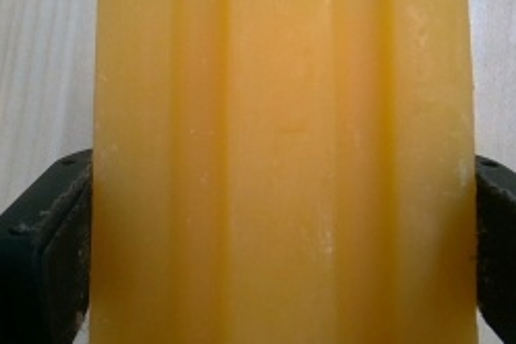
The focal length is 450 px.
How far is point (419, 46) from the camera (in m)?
0.079
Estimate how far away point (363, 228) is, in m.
0.076
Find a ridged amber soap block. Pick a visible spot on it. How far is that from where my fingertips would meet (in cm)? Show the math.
Where the fingertips would meet: at (270, 177), depth ≈ 11.4 cm
Ridged amber soap block: at (284, 224), depth ≈ 7.5 cm
Forward = object depth − fingertip depth = 7.5 − 11.4 = -3.9 cm
Right of the fingertips ≈ -0.1 cm
Down from the fingertips ≈ 0.5 cm
Distance = √(forward² + right² + down²) = √((-3.9)² + (-0.1)² + 0.5²) = 3.9 cm
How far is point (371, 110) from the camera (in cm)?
7.9
